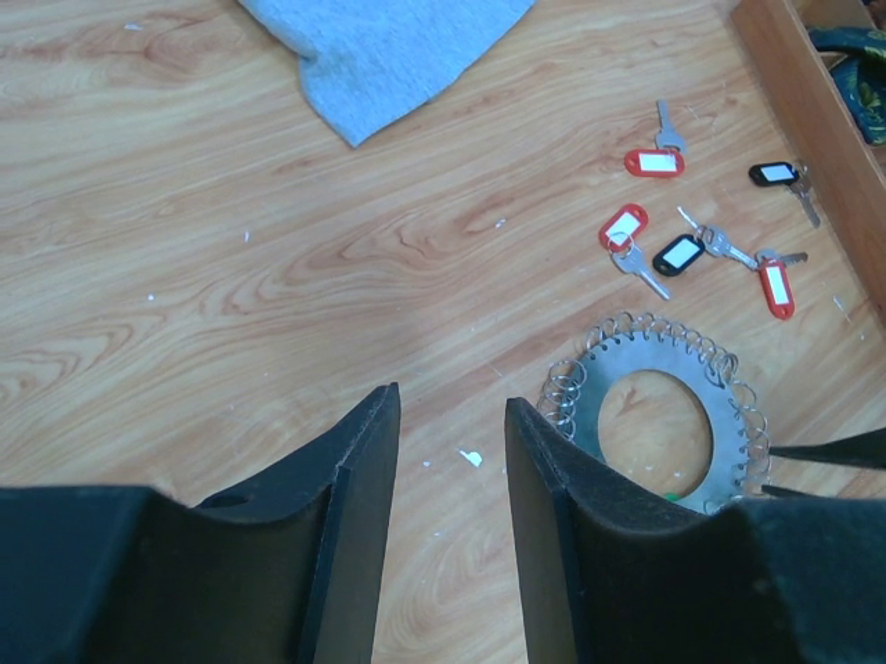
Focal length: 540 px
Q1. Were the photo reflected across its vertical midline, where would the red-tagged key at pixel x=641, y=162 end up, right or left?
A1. Left.

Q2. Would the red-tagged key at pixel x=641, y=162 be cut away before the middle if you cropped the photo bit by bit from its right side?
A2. Yes.

